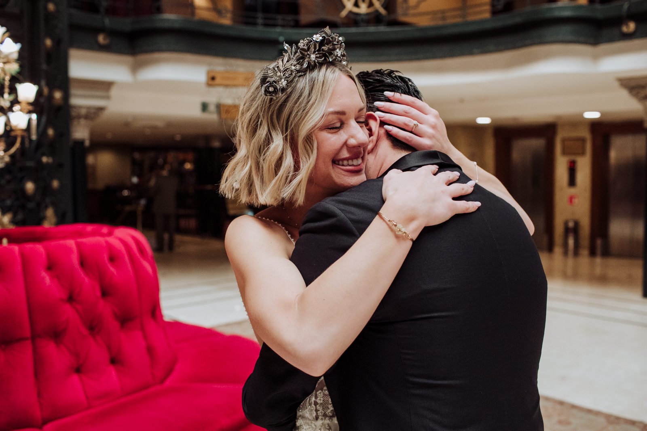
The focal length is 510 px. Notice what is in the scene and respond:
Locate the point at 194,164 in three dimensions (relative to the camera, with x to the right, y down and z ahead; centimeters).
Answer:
(-579, -228, 2286)

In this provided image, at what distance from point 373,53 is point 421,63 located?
2.51 feet

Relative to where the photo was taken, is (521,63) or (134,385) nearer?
(134,385)

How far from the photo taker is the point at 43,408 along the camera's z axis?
2082mm

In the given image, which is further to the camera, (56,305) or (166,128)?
(166,128)

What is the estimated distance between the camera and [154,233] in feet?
53.9

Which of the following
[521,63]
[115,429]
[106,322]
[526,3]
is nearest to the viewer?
[115,429]

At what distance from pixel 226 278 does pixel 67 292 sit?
21.4 feet

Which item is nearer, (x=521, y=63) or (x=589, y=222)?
(x=521, y=63)

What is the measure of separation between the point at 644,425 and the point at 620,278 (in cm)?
632

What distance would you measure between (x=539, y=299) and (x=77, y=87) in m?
8.05

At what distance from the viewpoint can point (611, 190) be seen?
11.8 meters

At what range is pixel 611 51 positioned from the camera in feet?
21.6

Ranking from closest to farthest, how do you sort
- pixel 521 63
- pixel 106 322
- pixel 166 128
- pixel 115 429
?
pixel 115 429 < pixel 106 322 < pixel 521 63 < pixel 166 128

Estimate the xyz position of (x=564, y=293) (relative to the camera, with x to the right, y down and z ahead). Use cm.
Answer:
(365, 118, 772)

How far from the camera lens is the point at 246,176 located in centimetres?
135

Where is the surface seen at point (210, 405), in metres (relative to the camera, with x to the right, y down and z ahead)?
(-0.49, 0.83, 2.23)

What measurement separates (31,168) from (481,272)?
5251 millimetres

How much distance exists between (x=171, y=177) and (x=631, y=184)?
34.4 ft

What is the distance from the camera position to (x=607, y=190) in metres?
11.8

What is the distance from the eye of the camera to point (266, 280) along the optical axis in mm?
1021

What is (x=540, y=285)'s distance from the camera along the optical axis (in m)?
1.01

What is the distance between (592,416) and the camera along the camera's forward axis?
11.8 feet
